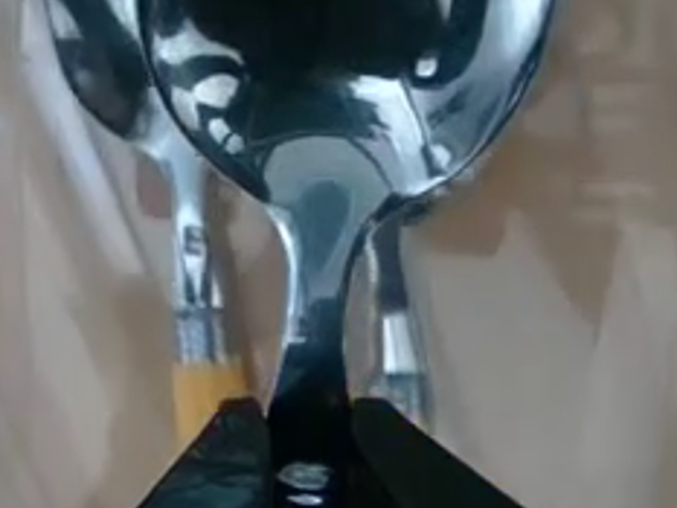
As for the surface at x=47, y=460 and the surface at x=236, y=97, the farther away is the surface at x=47, y=460.
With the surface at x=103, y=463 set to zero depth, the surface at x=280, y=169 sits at -0.098 meters.
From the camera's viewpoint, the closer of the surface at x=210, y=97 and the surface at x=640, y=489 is the surface at x=210, y=97.
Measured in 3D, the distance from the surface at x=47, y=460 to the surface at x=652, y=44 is 0.142 meters.
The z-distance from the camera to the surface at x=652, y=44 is 0.169 meters.
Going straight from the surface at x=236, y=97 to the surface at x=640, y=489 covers 0.133 meters.
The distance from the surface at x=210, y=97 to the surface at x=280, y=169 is 0.010 meters.
